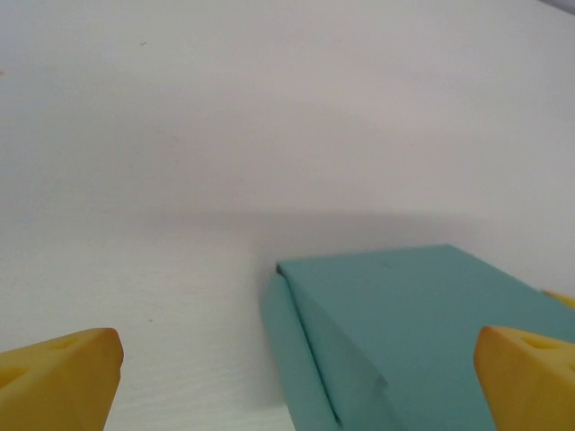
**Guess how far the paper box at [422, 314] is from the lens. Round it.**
18 centimetres.

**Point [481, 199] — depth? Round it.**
34 centimetres.

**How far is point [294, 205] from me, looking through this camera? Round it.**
25 centimetres.

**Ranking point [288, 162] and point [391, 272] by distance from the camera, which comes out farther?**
Point [288, 162].

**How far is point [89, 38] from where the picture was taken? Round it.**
22 centimetres.

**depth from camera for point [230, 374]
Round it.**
21 centimetres.

